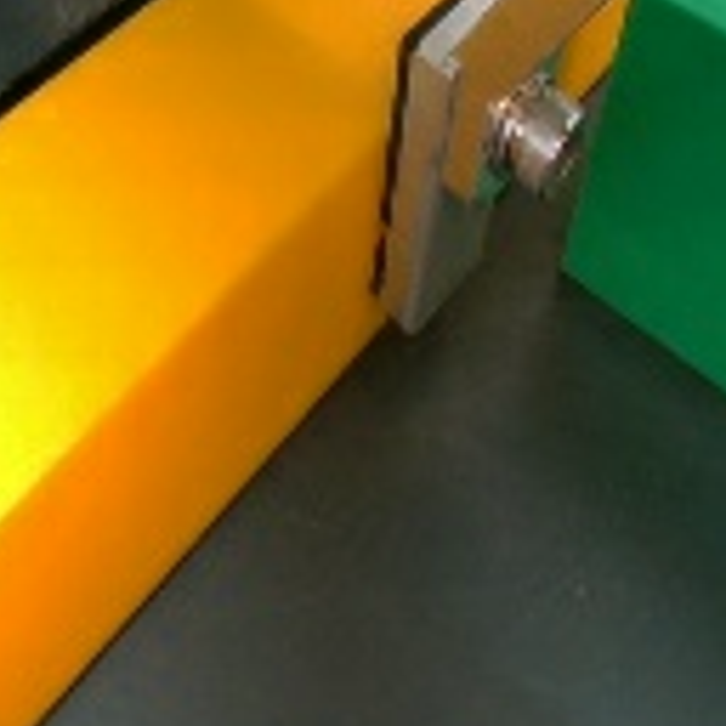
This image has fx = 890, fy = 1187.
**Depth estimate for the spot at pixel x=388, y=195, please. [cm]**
Estimated at 12.4 centimetres.

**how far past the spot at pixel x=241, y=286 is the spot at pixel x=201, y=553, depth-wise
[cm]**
2.7 centimetres, approximately.

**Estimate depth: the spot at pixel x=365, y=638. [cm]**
Around 12.7 centimetres.

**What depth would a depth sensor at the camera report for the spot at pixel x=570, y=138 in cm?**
Around 10.7 centimetres.

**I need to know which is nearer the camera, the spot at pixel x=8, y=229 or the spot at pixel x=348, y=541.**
The spot at pixel x=8, y=229 is closer to the camera.

